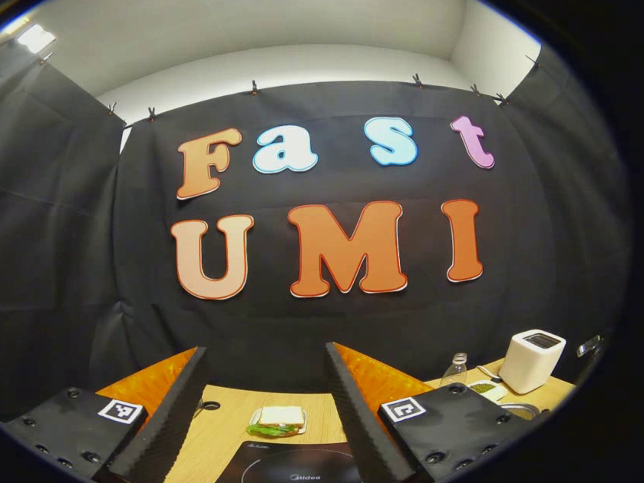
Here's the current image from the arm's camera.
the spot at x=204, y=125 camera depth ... 0.722 m.
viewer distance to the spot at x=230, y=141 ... 0.707 m.
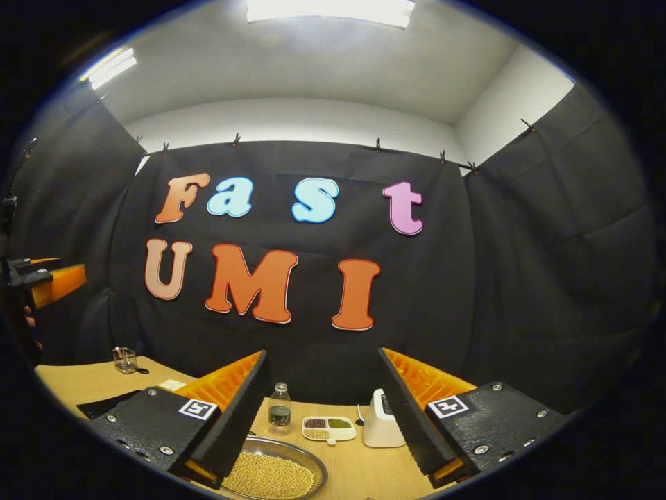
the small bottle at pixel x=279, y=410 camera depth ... 0.402 m.
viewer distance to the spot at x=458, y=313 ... 0.656 m.
